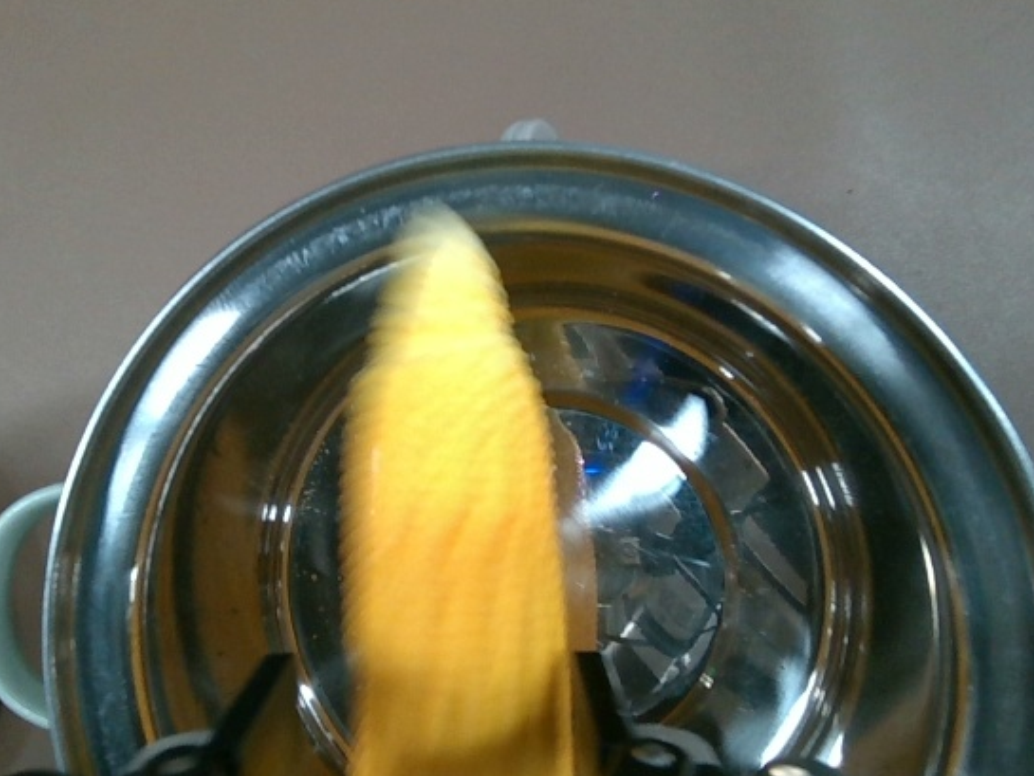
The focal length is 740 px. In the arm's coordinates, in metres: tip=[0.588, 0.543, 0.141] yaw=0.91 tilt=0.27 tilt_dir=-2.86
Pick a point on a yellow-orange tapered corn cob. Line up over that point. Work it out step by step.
Yellow-orange tapered corn cob: pixel (441, 583)
Spot straight below the gripper: (436, 681)
Gap right in the picture ≈ 0.002 m
Gap up in the picture ≈ 0.022 m
Picture right, in the arm's axes = (cos(yaw), sin(yaw)) = (cos(0.91), sin(0.91)) = (0.614, 0.790)
Picture up, in the arm's axes = (-sin(yaw), cos(yaw)) = (-0.790, 0.614)
Move = gap right × picture right + gap up × picture up = 0.002 × (0.614, 0.790) + 0.022 × (-0.790, 0.614) = (-0.016, 0.015) m
New position = tip + move = (0.588, 0.543) + (-0.016, 0.015) = (0.572, 0.558) m
Length of the move = √((-0.016)² + 0.015²) = 0.022 m
Lined up already (within 0.02 m)? 0.022 ≥ 0.02, so no
